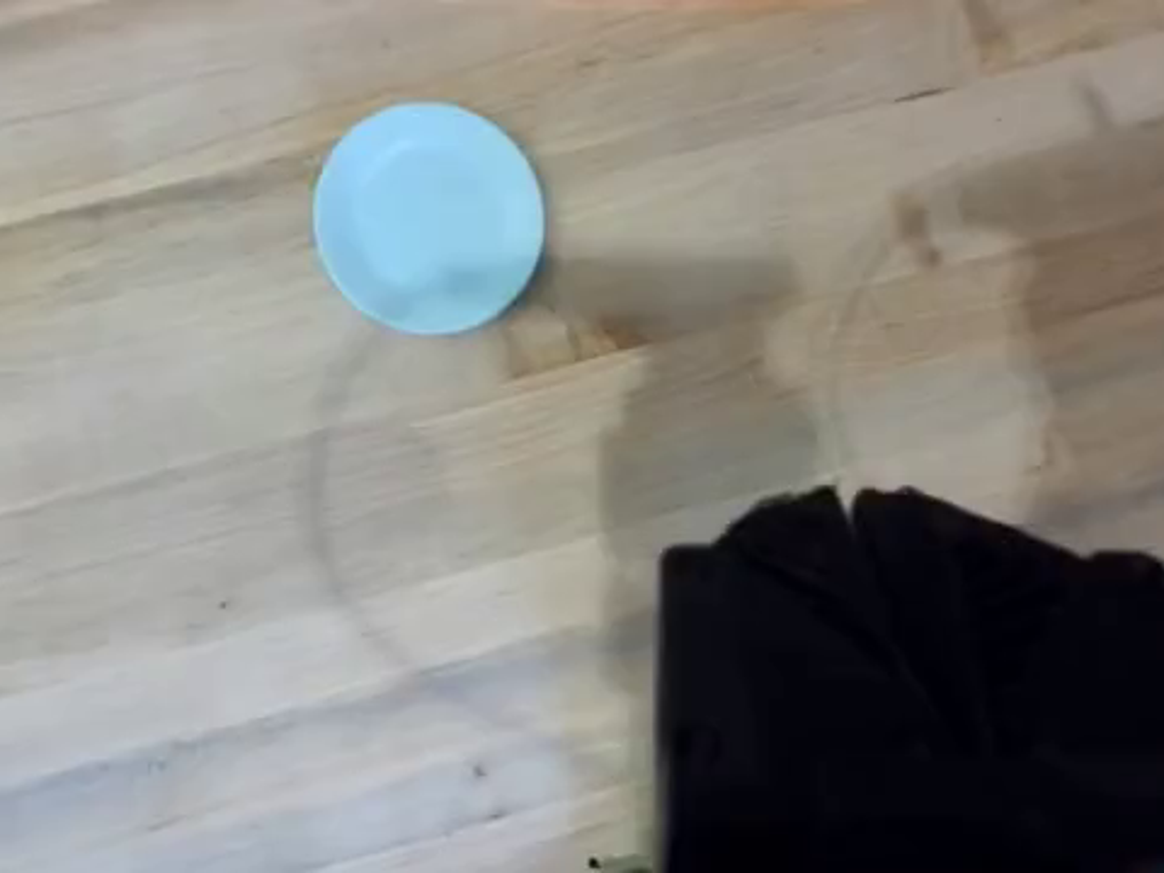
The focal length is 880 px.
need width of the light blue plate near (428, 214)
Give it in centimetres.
11.6 centimetres.
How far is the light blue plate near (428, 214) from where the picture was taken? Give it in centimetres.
44.9 centimetres.
